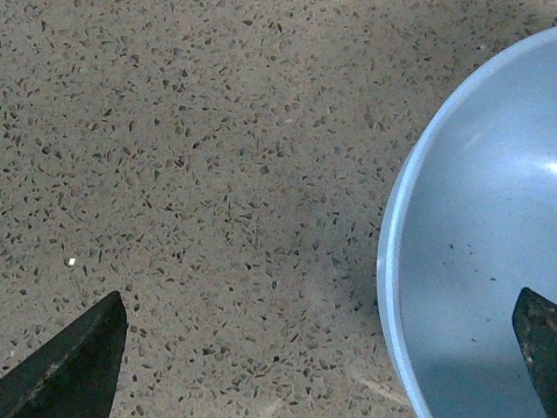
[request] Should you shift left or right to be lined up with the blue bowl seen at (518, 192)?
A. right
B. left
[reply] A.
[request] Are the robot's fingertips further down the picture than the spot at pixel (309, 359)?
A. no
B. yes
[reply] A.
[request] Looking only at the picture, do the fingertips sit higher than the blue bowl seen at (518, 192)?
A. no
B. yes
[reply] A.
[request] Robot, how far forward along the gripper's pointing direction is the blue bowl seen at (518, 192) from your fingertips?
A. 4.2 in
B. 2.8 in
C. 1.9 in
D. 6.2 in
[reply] B.
